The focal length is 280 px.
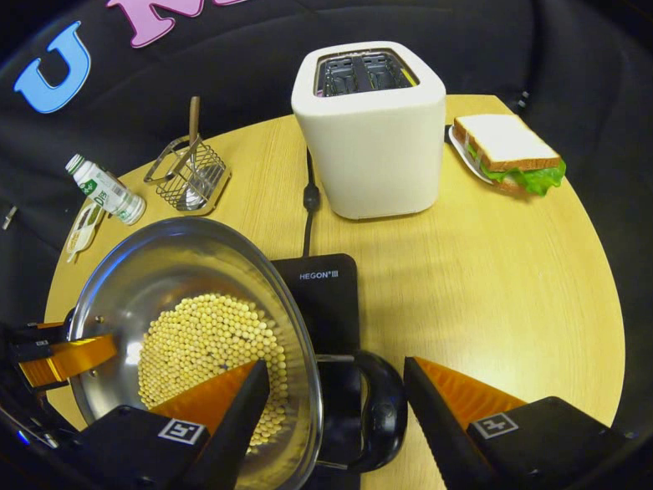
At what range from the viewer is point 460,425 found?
0.067 m

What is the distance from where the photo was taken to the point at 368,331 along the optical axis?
9.28 inches

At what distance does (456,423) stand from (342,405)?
0.119 metres

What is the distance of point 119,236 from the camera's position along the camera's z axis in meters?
0.452

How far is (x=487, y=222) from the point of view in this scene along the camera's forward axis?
0.257m

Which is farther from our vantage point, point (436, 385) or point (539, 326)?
point (539, 326)

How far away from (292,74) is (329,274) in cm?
53.7

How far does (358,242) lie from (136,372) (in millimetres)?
308

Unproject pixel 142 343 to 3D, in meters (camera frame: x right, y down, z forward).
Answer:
(-0.206, 0.123, 0.228)

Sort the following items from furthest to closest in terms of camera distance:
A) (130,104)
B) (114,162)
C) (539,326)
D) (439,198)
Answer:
1. (114,162)
2. (130,104)
3. (439,198)
4. (539,326)

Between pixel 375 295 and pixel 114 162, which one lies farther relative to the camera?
pixel 114 162

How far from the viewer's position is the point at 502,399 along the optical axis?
0.254ft

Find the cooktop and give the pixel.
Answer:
(322, 293)

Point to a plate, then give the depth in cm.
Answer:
[471, 161], 28.1 cm

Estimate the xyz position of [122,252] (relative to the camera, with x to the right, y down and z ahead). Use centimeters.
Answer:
(-20.3, 0.7, 21.0)

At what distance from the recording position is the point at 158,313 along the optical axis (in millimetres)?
239

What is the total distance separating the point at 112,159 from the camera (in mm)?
567

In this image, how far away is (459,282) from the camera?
23.5 centimetres

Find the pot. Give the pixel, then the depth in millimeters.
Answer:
(172,267), 229 millimeters

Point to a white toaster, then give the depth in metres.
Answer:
(369, 134), 0.183 metres

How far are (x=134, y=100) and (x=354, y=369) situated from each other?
2.498 ft
